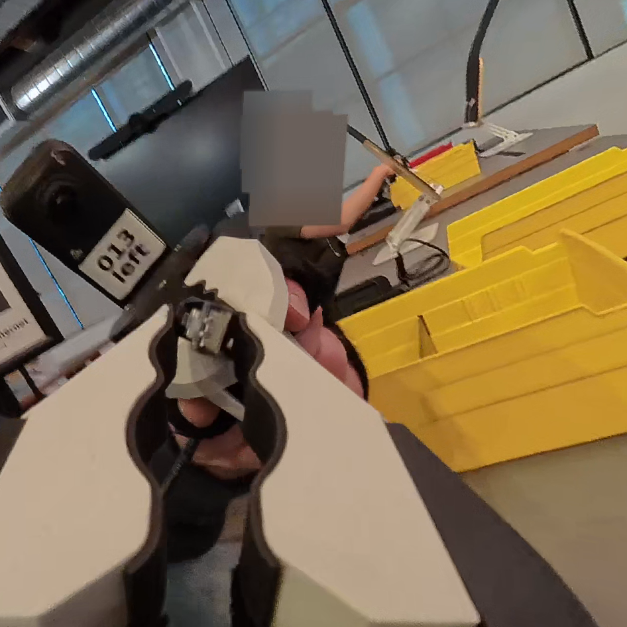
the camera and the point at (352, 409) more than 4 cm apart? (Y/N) Y.
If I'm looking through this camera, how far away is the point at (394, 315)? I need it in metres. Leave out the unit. 0.603
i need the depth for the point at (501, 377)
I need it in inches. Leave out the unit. 15.7
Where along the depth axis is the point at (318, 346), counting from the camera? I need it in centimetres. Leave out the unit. 23.0
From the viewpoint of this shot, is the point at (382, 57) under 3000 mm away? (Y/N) N.
